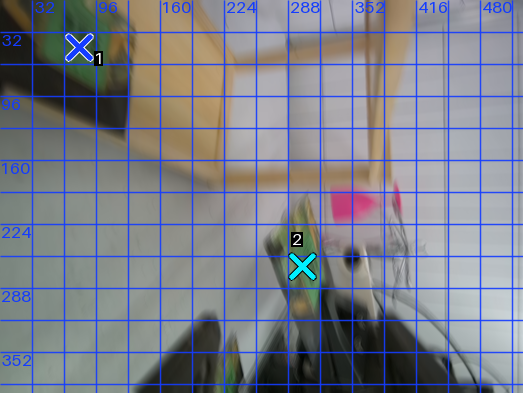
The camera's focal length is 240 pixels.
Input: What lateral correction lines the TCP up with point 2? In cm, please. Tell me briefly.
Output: Roughly 0.7 cm right.
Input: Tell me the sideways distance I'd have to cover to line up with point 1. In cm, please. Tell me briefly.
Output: Probably 13.6 cm left.
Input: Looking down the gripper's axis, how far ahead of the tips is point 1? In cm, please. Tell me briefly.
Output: Around 11.0 cm to go.
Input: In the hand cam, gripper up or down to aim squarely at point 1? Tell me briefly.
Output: Needs to go up.
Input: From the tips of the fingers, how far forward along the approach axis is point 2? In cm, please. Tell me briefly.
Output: 5.6 cm along the approach axis.
